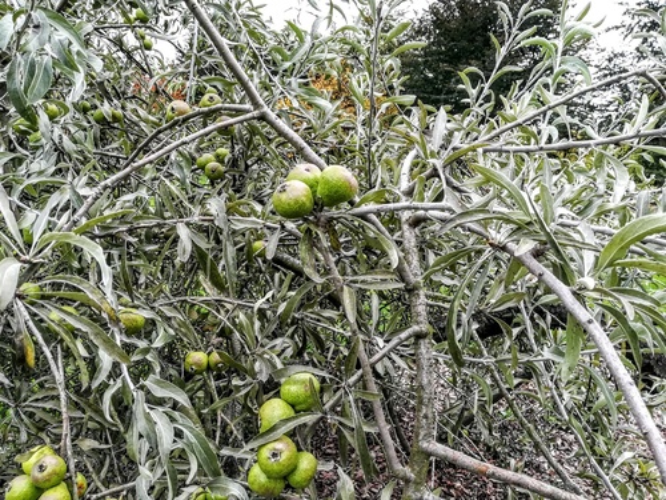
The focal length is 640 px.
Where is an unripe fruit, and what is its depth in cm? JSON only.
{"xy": [336, 186], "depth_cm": 46.2}
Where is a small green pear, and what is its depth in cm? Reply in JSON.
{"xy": [293, 199], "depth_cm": 45.6}
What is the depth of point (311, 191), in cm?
47.4
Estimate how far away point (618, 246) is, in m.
0.367
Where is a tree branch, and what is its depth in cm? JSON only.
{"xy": [561, 102], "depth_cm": 54.9}
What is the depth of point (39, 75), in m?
0.422
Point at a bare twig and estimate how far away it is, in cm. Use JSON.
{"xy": [366, 374], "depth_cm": 45.7}
